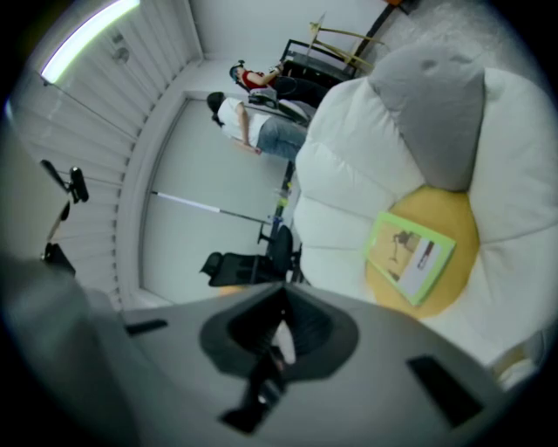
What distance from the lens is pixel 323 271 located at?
1.421ft

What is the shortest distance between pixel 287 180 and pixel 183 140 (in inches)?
64.34

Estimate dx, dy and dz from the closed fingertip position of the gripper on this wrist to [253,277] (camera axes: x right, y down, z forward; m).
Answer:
(-0.179, 0.314, 0.684)

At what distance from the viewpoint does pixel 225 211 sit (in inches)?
61.30

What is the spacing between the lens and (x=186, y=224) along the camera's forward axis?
149.6 cm

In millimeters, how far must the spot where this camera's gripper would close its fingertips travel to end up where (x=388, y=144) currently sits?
340

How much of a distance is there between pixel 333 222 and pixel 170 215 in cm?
198.4

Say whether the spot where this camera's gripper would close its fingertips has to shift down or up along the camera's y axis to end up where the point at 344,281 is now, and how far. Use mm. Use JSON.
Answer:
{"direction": "down", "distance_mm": 143}

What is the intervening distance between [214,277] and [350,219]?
112.8 cm

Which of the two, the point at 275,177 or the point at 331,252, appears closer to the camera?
the point at 331,252

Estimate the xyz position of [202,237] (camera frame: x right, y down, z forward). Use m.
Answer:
(-1.026, 0.219, 1.529)

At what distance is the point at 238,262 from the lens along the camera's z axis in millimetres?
1195

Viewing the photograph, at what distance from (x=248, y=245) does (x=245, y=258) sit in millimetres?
383

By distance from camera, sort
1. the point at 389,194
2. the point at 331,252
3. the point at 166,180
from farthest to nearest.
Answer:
1. the point at 166,180
2. the point at 331,252
3. the point at 389,194

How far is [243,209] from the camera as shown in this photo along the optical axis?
159.2cm

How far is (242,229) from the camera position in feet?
5.236

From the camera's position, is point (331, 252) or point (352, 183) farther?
point (331, 252)

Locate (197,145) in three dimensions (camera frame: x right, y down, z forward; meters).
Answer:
(-1.179, -1.040, 1.489)

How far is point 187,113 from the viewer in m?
1.433

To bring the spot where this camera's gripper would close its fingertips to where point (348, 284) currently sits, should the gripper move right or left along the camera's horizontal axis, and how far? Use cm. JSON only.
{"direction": "right", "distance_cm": 21.5}

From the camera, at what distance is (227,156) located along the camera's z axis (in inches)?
61.06

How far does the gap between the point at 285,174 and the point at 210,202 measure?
1.037m

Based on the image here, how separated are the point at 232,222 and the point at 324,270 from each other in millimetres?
1390

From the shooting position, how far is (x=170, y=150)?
4.693 ft

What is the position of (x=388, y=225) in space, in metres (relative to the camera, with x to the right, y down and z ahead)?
(0.277, 0.015, 0.286)

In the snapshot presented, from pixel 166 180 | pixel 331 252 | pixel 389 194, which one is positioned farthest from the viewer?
pixel 166 180

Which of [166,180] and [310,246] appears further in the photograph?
[166,180]
